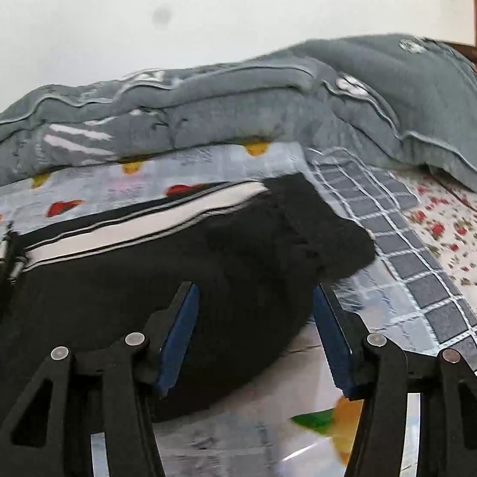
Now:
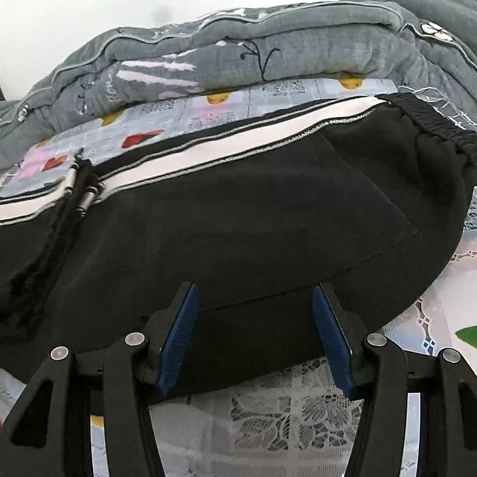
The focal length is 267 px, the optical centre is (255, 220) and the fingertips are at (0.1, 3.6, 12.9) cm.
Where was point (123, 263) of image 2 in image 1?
[48, 329]
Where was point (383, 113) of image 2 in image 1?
[258, 203]
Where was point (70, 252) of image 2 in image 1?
[5, 315]
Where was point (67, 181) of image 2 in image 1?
[1, 252]
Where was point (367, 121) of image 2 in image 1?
[243, 213]
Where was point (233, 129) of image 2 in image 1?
[131, 213]
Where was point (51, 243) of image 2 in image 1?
out of view
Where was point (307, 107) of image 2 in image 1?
[195, 193]
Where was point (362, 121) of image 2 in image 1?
[238, 213]
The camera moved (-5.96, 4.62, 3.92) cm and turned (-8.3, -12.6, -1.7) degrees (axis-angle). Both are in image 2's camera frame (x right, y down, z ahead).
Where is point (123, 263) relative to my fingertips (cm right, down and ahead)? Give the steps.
Same point in image 1: (48, 329)
Lens distortion: too large to triangulate
Estimated depth ≈ 16.1 cm
Right of the camera ≈ -8.8 cm
Down from the camera ≈ 2.9 cm
From the fingertips = (right, down, depth) - fingertips = (-8.8, 2.9, 16.1) - (0.1, 3.6, 12.9) = (-8.9, -0.7, 3.2) cm
Between the fingers? no
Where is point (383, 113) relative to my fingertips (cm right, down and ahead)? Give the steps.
Same point in image 1: (258, 203)
Lens distortion: too large to triangulate
Estimated depth ≈ 20.8 cm
Right of the camera ≈ 11.7 cm
Down from the camera ≈ -9.8 cm
From the fingertips = (right, down, depth) - fingertips = (11.7, -9.8, 20.8) - (0.1, 3.6, 12.9) = (11.6, -13.4, 7.9) cm
Between the fingers? no
